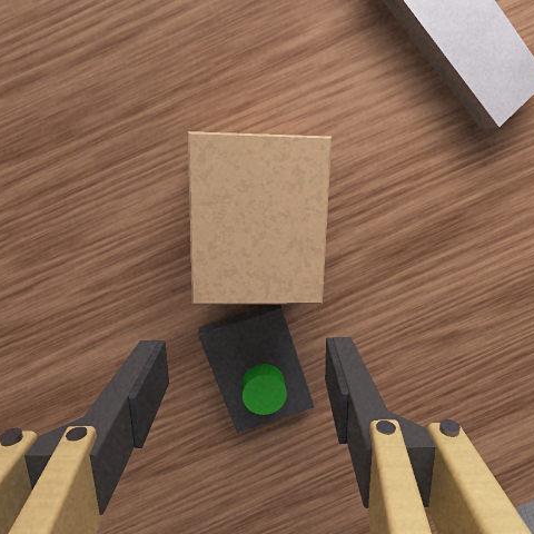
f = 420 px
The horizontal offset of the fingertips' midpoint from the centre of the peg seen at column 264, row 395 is 0.051 m.
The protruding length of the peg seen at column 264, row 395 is 0.012 m.
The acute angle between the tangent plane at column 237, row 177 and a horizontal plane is 0 degrees.
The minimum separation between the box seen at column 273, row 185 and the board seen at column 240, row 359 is 0.016 m.
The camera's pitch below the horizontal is 75 degrees.
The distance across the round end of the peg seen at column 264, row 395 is 0.023 m.
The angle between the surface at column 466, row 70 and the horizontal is 1 degree.
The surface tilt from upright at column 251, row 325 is 89 degrees.
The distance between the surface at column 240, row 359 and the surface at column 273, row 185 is 0.105 m.
